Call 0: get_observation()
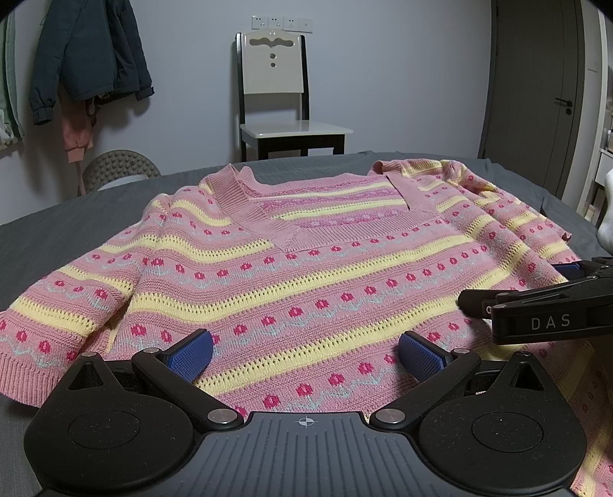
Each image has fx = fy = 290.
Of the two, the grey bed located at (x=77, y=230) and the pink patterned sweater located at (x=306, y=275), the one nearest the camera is the pink patterned sweater.
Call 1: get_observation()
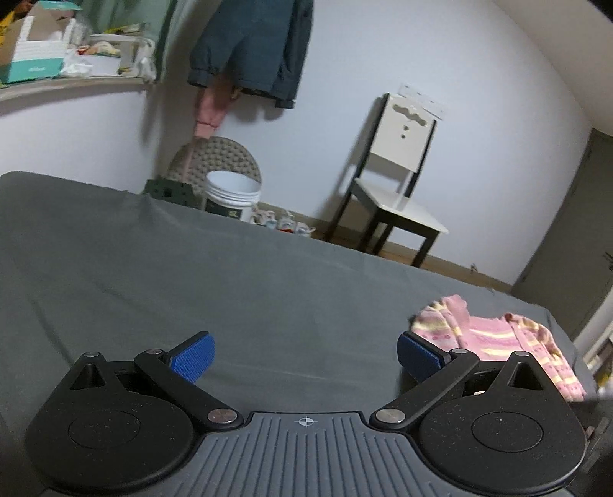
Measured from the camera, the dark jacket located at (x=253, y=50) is 80.5 centimetres away.
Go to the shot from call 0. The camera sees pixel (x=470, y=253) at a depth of 20.6 centimetres.
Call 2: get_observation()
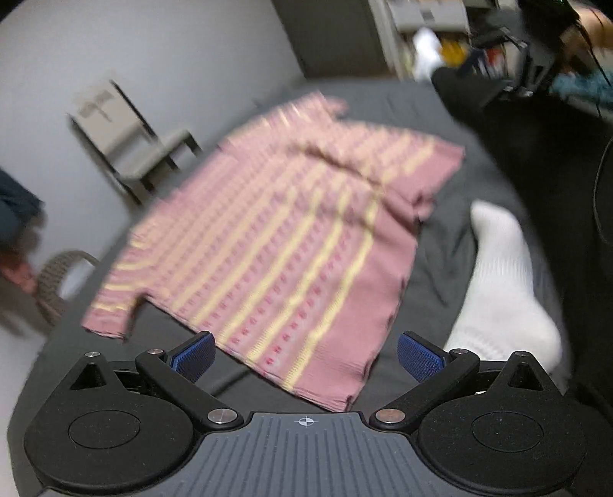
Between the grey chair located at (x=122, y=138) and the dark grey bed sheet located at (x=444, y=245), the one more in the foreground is the dark grey bed sheet.
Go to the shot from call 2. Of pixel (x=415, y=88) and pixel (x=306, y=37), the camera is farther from pixel (x=306, y=37).
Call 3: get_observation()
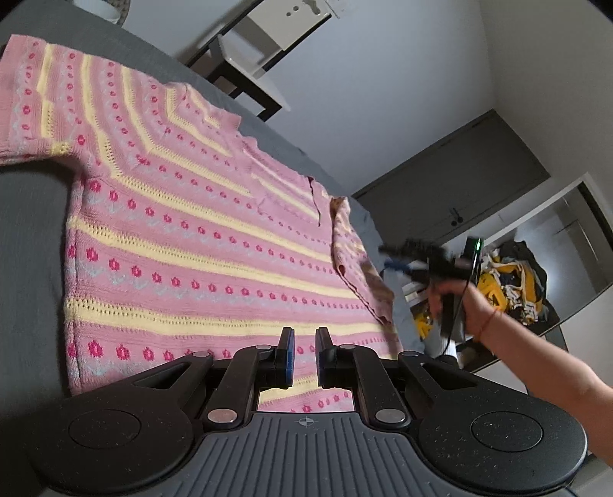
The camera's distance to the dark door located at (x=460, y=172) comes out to 218.8 centimetres.
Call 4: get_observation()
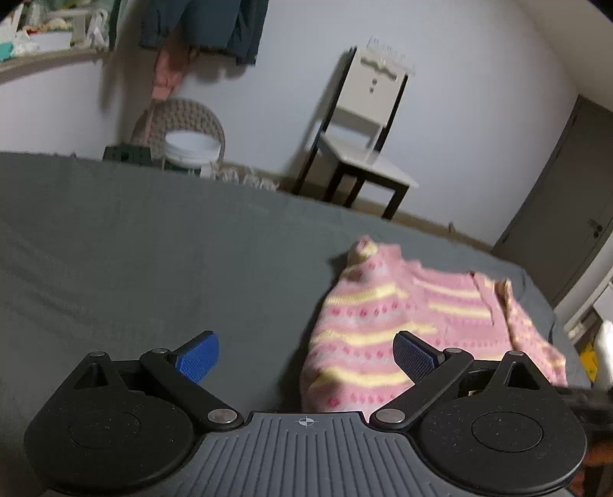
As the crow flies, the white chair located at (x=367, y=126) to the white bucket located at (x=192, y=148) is 92.9 centimetres.
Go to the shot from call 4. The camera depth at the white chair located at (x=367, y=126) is 139.4 centimetres.
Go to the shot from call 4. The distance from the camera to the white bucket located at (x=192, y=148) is 98.7 centimetres.
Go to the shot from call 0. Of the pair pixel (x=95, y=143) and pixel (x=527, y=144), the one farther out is pixel (x=527, y=144).
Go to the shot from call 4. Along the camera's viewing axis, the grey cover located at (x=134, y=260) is 23.3 centimetres out.
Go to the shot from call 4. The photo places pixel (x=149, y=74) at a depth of 94.0 centimetres.
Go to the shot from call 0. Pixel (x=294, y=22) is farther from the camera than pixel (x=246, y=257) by 93.3 centimetres.
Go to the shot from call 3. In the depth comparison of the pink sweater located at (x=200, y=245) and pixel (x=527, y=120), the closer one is the pink sweater located at (x=200, y=245).
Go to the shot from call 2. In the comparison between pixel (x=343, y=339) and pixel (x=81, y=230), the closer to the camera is pixel (x=343, y=339).
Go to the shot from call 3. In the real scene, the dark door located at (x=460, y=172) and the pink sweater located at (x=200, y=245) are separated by 260.1 centimetres, point to point.
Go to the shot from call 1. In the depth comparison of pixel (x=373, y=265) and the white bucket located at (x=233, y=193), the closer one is pixel (x=373, y=265).
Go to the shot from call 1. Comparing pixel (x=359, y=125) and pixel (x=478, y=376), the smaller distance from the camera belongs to pixel (x=478, y=376).
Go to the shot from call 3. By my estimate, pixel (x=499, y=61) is 146.6 centimetres from the camera.
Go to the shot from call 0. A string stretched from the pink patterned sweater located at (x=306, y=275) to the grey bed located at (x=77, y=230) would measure 27.4 centimetres.
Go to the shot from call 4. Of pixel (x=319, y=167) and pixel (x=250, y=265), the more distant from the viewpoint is pixel (x=319, y=167).
